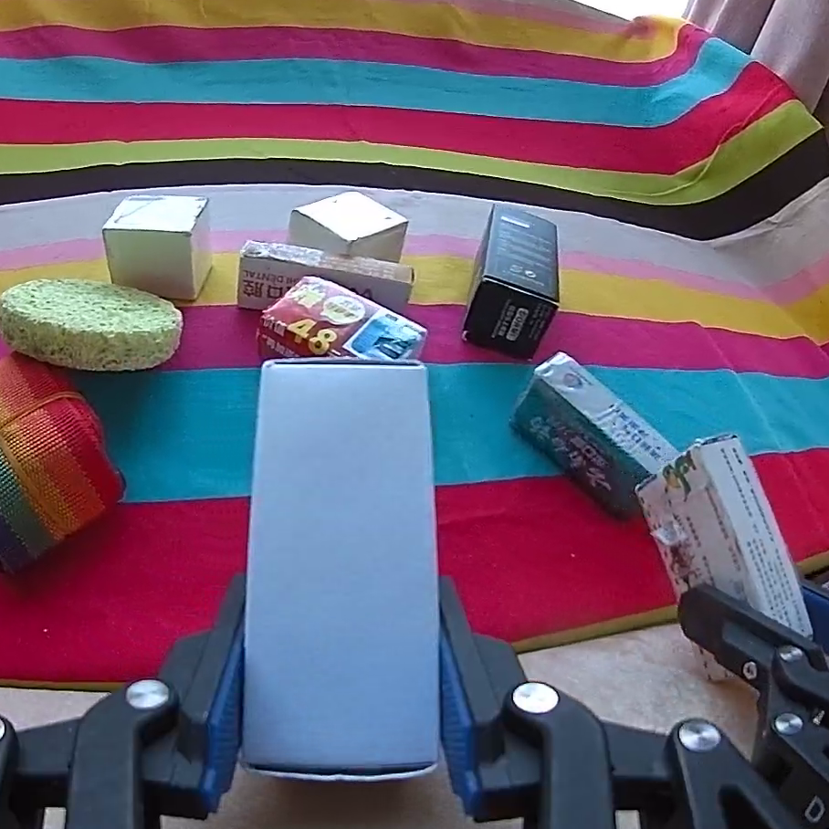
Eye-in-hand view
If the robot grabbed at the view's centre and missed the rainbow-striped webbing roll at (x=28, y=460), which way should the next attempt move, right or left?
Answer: left
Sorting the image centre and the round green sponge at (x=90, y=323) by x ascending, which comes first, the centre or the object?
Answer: the object
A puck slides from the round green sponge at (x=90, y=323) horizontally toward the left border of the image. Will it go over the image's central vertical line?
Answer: no
